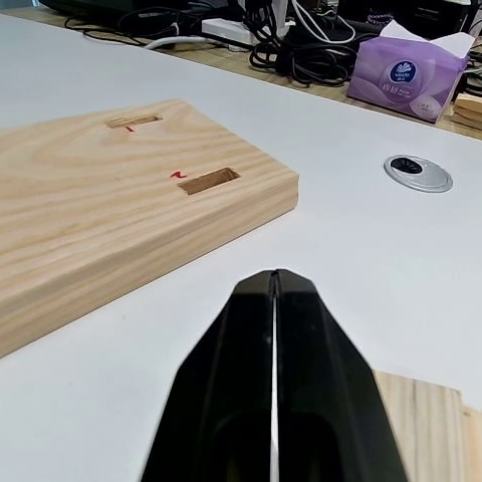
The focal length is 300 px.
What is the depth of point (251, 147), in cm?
20.7
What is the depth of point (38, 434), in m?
0.10
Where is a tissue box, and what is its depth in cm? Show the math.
Pixel: (408, 74)
Edges: (360, 50), (457, 81)
Size in pixels = √((457 - 360)² + (81 - 50)²) = 102 px
Real size ≈ 12.1 cm
Distance from the camera = focal length × real size / size in pixels = 300 × 12.1 / 102 = 35.6 cm
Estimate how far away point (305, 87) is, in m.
0.41
